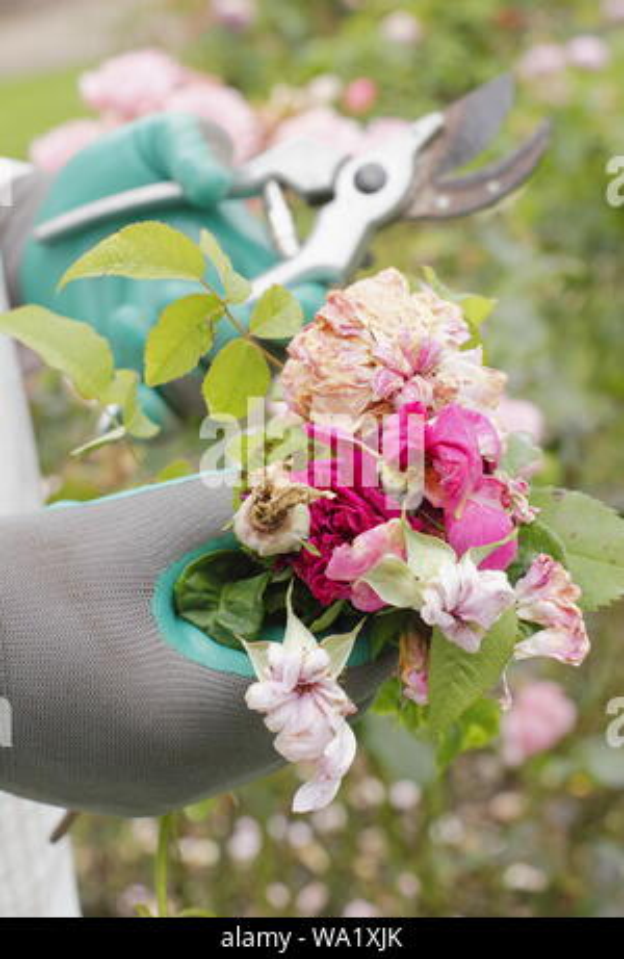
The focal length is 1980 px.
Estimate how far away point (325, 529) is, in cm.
59.6
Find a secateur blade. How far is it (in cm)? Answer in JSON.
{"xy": [464, 148], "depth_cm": 87.2}
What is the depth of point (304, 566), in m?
0.605
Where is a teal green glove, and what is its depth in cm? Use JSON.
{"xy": [190, 217], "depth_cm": 85.6}
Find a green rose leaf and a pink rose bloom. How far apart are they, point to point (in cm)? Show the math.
Green rose leaf: pixel (142, 256), depth ≈ 61.7 cm
Pink rose bloom: pixel (383, 354), depth ≈ 59.6 cm
Difference in the image plane ≈ 8.1 cm
Depth difference = 61.7 - 59.6 = 2.1 cm
Straight-line distance = √(difference in the image plane² + depth difference²) = √(8.1² + 2.1²) = 8.4 cm
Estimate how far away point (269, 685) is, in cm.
57.9
